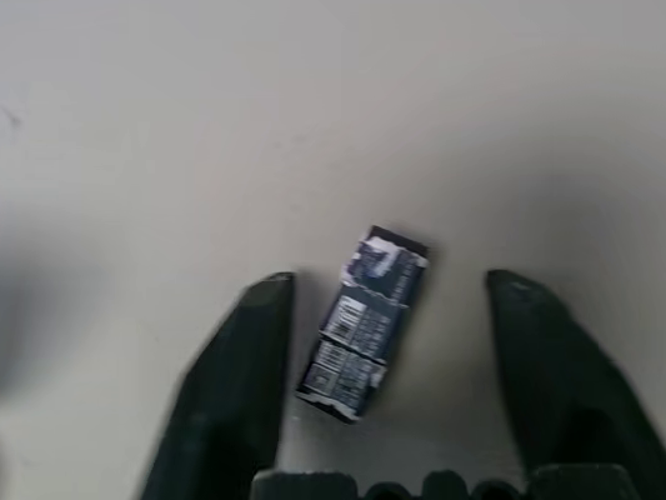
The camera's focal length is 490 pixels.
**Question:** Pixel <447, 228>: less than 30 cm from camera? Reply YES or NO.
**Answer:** YES

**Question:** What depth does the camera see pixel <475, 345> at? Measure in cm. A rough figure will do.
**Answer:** 12 cm

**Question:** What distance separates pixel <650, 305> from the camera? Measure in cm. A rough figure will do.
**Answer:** 12 cm

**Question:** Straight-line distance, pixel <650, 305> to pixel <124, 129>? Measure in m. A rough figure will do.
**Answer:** 0.15 m

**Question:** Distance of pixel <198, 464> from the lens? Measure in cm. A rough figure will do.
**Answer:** 7 cm

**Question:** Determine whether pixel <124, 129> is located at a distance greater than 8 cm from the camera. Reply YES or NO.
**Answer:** YES

